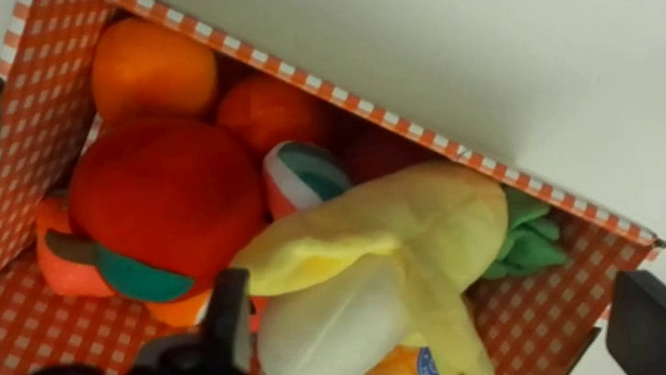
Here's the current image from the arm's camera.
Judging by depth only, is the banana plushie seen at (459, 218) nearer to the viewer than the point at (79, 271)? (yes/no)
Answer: Yes
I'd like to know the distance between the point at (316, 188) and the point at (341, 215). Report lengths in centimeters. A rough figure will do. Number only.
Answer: 4
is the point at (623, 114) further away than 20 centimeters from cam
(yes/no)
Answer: Yes
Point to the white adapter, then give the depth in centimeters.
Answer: No white adapter in view
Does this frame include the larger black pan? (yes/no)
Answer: No
